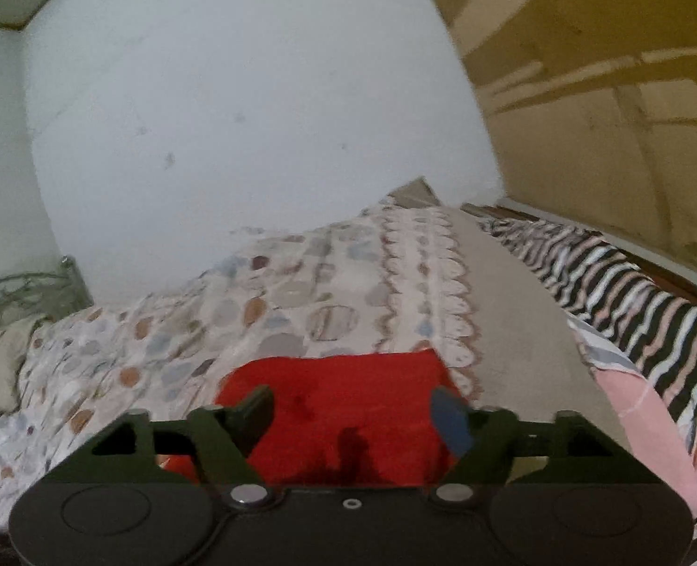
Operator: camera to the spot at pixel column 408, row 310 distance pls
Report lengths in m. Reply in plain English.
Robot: Somewhere near 0.5 m.
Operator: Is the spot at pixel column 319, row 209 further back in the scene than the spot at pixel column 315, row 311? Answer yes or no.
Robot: Yes
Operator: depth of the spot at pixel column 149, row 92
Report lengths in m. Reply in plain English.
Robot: 1.4 m, roughly.
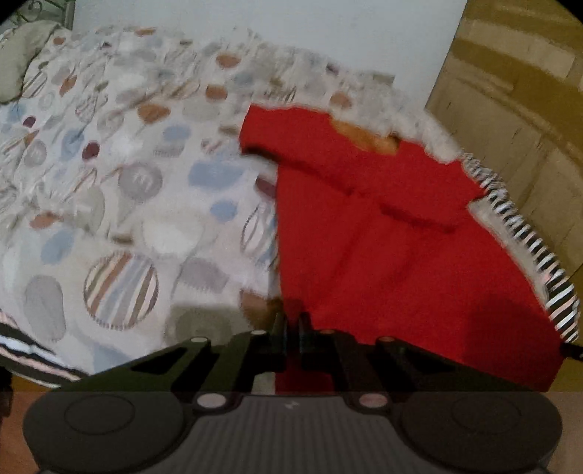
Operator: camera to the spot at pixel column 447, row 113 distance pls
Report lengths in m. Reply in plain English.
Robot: Somewhere near 1.3 m.
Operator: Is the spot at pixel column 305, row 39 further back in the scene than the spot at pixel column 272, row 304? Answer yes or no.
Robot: Yes
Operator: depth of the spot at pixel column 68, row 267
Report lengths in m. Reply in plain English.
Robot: 0.2 m, roughly.
